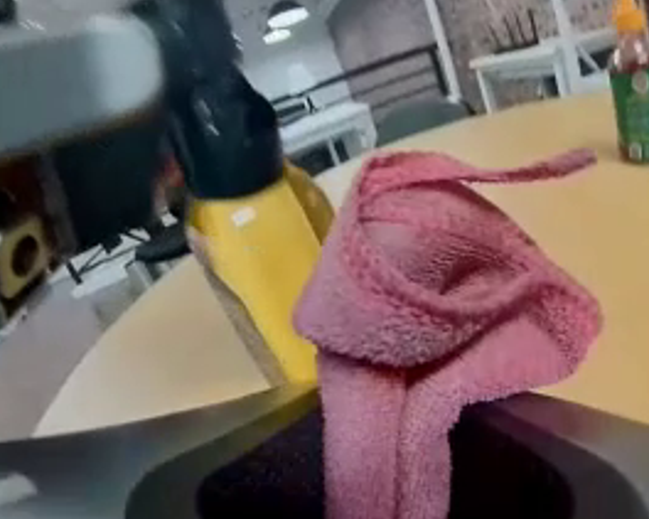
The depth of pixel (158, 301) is 497 mm.
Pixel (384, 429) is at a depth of 78 mm.
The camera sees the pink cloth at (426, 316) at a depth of 74 mm.
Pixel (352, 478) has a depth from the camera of 82 mm.
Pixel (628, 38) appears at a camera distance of 233 mm.
